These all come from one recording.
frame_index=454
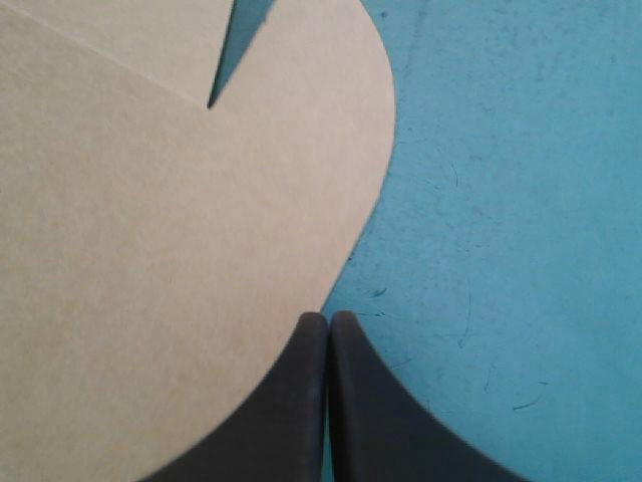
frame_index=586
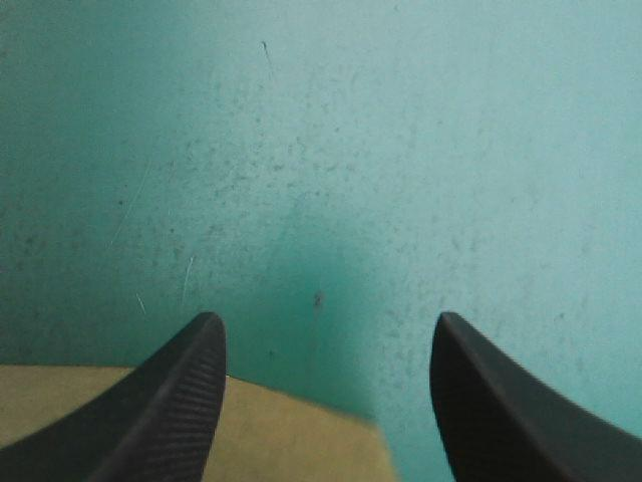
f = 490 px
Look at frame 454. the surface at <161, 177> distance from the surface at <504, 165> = 18cm
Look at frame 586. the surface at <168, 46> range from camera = 27cm
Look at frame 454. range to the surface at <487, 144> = 27cm
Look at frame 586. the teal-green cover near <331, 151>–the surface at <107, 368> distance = 17cm
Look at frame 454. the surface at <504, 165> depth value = 26cm
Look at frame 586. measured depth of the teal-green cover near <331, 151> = 27cm
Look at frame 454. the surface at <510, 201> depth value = 26cm
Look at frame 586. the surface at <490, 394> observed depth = 8cm
